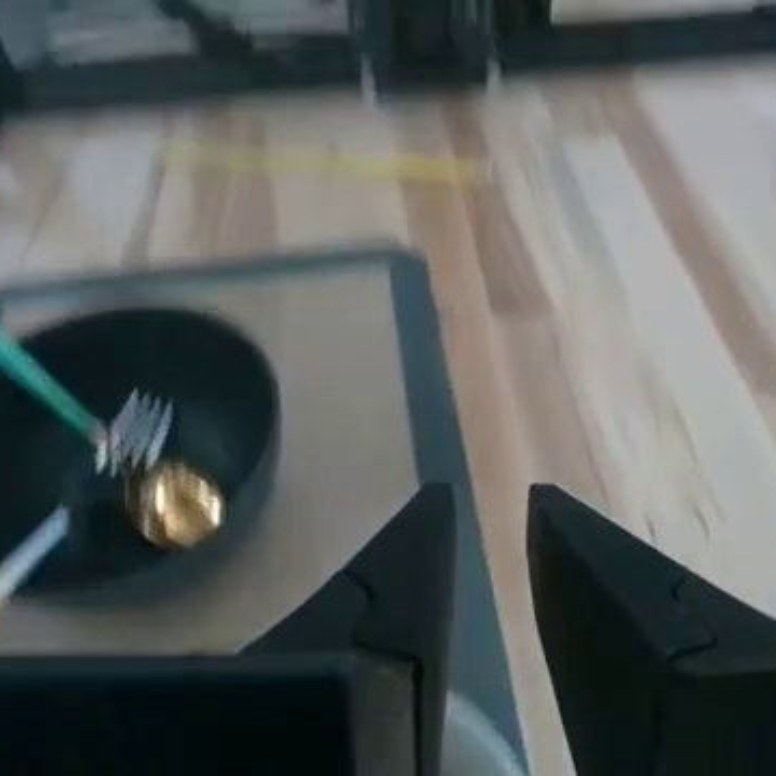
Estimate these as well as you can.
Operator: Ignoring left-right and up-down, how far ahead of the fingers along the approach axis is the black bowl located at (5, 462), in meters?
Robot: 0.184 m.
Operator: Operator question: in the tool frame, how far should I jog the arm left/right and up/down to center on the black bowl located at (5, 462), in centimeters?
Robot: 20.1 cm left, 8.3 cm down.
